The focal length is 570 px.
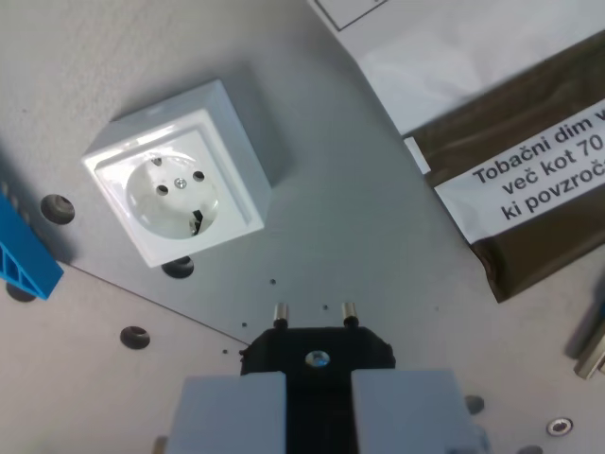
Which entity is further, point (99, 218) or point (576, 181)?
point (99, 218)

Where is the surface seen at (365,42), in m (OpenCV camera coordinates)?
(0.029, -0.079, 0.249)

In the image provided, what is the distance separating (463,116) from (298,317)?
14.4cm

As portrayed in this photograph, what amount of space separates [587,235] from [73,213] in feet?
0.850

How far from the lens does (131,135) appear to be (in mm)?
248

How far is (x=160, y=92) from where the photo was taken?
282mm

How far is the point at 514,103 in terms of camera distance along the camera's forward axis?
0.278 m

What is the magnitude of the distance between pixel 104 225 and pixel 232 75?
0.350 ft

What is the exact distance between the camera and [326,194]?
0.305 m

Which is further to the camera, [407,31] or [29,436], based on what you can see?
[29,436]

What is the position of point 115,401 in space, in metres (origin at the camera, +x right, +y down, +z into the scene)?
(-0.114, 0.109, 0.372)

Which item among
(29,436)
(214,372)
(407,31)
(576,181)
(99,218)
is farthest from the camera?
(29,436)

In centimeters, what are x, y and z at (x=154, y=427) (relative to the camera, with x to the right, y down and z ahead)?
(-9.2, 12.8, 38.2)

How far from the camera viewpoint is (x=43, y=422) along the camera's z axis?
38.3cm

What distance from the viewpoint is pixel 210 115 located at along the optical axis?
0.243 m

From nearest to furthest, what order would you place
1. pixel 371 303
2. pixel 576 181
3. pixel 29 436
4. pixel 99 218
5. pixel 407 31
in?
pixel 407 31
pixel 576 181
pixel 99 218
pixel 371 303
pixel 29 436

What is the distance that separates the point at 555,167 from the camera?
0.281m

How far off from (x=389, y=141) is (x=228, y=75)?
0.084 meters

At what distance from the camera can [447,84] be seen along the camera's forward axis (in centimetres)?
27.1

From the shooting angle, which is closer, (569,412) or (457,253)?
(457,253)

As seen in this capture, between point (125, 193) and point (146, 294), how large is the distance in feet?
0.321

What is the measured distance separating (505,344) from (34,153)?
280 mm

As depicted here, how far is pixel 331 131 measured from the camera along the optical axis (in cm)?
29.0
